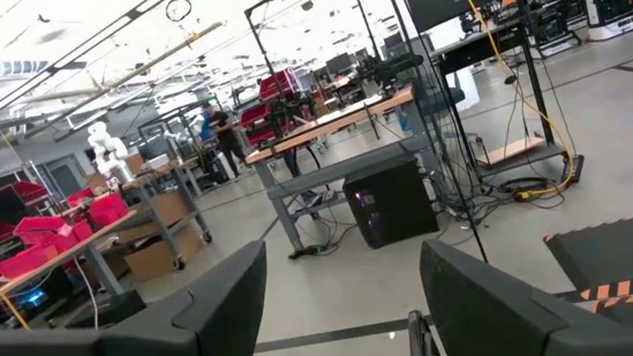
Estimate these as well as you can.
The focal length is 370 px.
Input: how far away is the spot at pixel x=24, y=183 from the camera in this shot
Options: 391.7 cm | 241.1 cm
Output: 391.7 cm
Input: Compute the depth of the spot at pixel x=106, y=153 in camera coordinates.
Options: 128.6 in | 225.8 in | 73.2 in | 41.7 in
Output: 128.6 in
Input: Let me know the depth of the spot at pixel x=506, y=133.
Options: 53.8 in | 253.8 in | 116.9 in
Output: 116.9 in
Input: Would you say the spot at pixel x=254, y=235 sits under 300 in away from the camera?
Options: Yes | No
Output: Yes
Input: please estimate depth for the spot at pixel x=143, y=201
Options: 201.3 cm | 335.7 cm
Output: 335.7 cm
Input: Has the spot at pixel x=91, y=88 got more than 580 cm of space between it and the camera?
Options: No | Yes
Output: No
